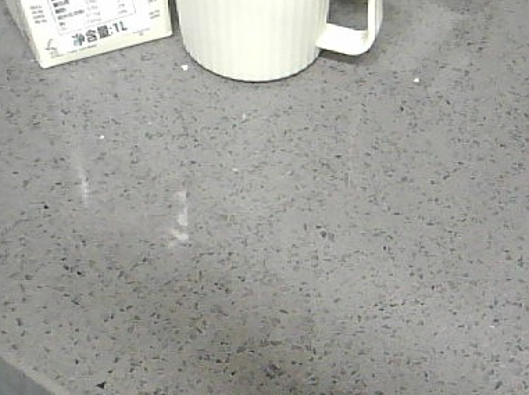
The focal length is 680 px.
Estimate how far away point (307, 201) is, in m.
0.304
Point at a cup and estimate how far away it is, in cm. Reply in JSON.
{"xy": [252, 25], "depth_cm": 31.8}
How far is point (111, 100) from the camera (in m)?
0.329
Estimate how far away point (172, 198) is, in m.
0.297
